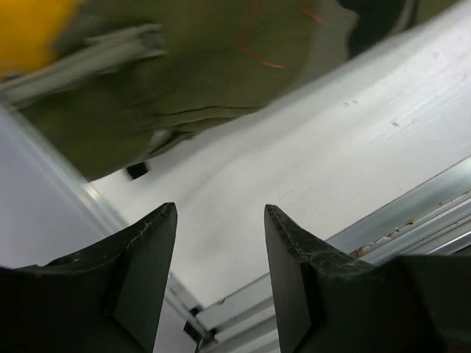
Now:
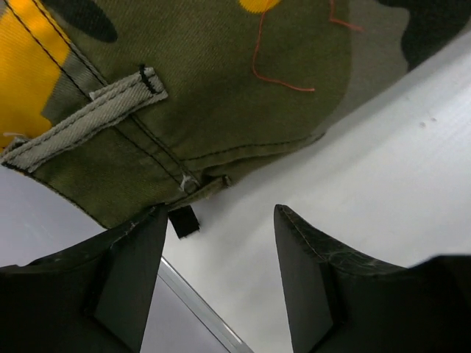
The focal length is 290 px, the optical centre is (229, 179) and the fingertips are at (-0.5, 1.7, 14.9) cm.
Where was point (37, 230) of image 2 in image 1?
out of view
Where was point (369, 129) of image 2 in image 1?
[307, 103]
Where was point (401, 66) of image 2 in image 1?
[342, 56]
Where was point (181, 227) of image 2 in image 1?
[133, 169]
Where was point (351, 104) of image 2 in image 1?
[301, 81]
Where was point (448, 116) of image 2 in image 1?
[366, 100]
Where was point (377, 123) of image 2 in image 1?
[314, 98]
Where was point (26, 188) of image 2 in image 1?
out of view
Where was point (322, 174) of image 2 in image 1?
[265, 138]
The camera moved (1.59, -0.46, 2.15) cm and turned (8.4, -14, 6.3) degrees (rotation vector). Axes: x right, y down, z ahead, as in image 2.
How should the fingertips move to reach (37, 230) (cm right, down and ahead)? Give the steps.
Same point in image 1: out of view, so can't triangulate
Depth ≈ 28.0 cm
Right of the camera ≈ -18.8 cm
Down from the camera ≈ 5.0 cm
From the fingertips = (right, down, depth) − fingertips = (-18.8, 5.0, 28.0) − (-0.5, 1.7, 14.9) = (-18.3, 3.3, 13.1) cm
Between the fingers? no
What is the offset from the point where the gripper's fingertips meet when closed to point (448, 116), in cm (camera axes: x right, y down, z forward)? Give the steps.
Same point in image 1: (366, 100)
Lens distortion: small
Corrected for the turn = (366, 100) rotated by (-8.4, 14, -6.3) degrees = (450, 115)
Shift in x = 450 − 448 = 2 px, too small to triangulate
Depth ≈ 14.8 cm
Right of the camera = (x − centre x) × depth / focal length = (448 − 229) × 14.8 / 290 = 11.2 cm
Down from the camera = (y − centre y) × depth / focal length = (116 − 179) × 14.8 / 290 = -3.2 cm
From the fingertips = (right, down, depth) − fingertips = (11.2, -3.2, 14.8) − (-0.5, 1.7, 14.9) = (11.7, -4.9, -0.1) cm
Between the fingers? no
